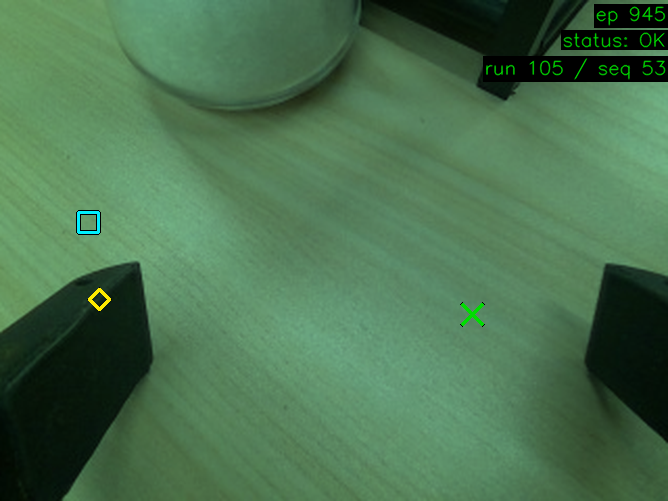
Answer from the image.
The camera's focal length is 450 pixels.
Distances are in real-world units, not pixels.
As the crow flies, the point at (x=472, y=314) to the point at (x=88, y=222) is 12.8 cm.
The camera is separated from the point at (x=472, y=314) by 13.7 cm.
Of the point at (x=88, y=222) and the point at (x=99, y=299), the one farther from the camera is the point at (x=88, y=222).
